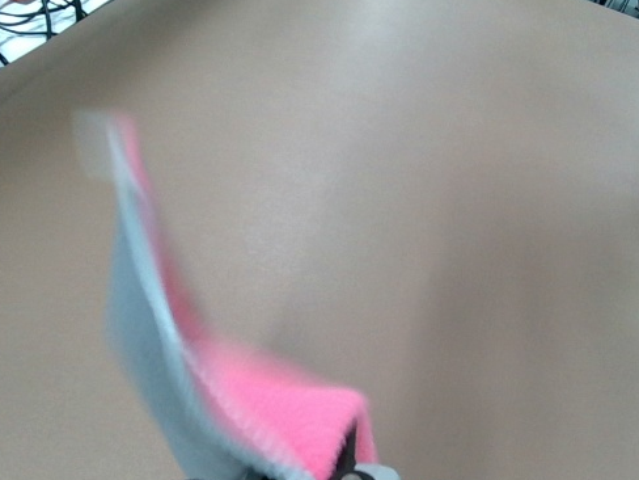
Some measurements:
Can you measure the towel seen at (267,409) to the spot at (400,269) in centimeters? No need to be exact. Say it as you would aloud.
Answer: thirty-eight centimetres
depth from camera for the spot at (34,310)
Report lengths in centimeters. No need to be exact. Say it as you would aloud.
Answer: forty-two centimetres
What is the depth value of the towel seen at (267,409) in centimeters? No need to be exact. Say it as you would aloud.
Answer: fourteen centimetres
